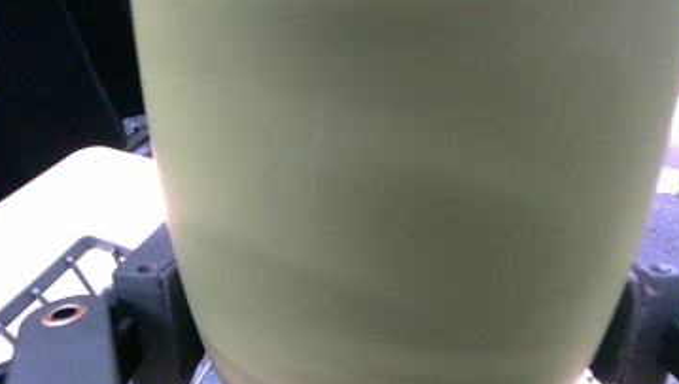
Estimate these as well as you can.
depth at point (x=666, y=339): 0.068 meters
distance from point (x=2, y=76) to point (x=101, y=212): 0.793 meters
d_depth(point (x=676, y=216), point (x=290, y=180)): 1.281 meters
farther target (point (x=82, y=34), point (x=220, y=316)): Point (x=82, y=34)
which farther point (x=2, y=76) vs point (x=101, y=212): Point (x=2, y=76)
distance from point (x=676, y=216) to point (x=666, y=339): 1.643 meters
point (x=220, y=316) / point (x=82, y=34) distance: 1.208 meters
